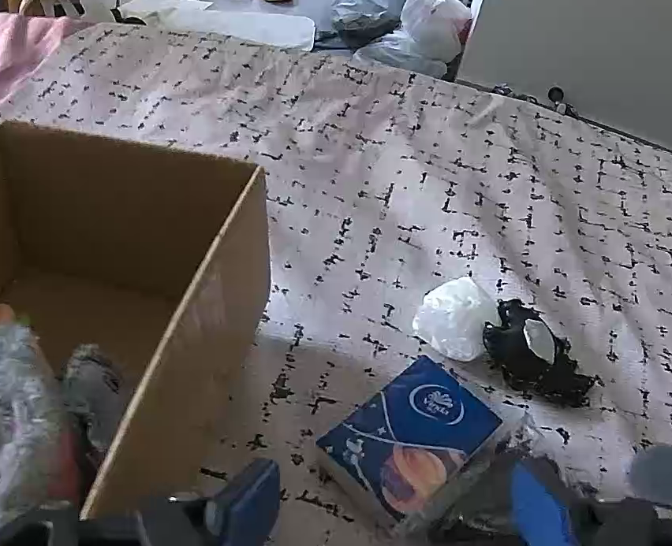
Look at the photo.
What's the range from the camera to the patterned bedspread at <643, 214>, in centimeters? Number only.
45.8

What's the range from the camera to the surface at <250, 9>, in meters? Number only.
1.819

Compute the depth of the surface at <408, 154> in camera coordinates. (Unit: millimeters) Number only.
462

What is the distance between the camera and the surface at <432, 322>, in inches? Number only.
12.2

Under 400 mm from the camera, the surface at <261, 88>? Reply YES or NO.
NO

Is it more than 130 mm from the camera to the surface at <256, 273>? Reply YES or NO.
YES

